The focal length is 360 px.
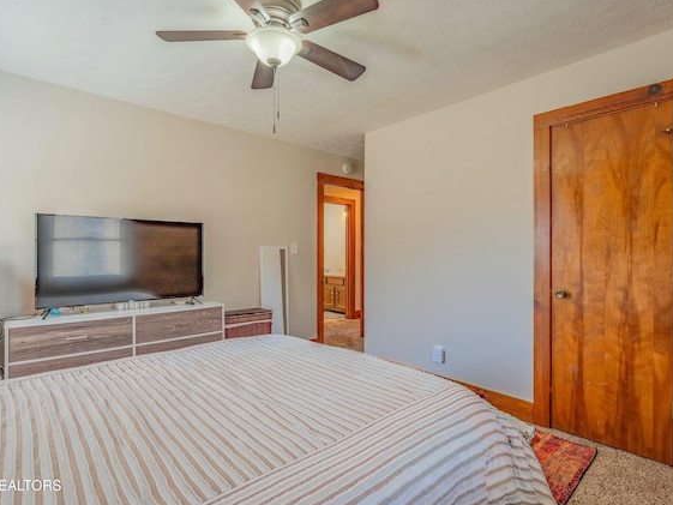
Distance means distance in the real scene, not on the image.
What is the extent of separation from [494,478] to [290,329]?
3225 mm

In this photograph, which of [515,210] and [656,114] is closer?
[656,114]

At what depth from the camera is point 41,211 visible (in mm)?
2680

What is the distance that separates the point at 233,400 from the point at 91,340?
183 cm

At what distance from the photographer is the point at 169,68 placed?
8.11ft

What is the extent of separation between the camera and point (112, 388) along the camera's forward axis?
138cm

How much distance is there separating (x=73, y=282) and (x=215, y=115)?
1841 mm

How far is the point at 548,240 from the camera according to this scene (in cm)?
248

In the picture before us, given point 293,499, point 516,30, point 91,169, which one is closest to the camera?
point 293,499

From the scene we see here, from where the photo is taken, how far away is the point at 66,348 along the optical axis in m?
2.43

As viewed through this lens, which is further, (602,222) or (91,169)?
(91,169)

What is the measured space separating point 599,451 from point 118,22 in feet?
12.4

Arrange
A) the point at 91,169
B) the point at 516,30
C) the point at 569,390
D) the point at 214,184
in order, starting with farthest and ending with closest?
the point at 214,184 → the point at 91,169 → the point at 569,390 → the point at 516,30

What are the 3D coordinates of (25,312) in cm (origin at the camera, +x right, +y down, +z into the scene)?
(-229, 44, 264)

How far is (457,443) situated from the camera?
1.09 metres

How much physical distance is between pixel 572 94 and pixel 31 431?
3.23 m

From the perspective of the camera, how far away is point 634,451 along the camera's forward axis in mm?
2139

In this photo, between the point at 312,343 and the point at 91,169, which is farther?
the point at 91,169

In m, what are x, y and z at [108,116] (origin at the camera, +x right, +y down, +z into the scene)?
(-1.89, -1.12, 2.97)

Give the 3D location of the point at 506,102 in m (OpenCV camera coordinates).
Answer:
(1.30, -1.14, 2.71)

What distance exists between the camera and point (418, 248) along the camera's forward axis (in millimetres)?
3310

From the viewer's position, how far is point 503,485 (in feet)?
3.70

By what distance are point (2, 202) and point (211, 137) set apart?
171cm
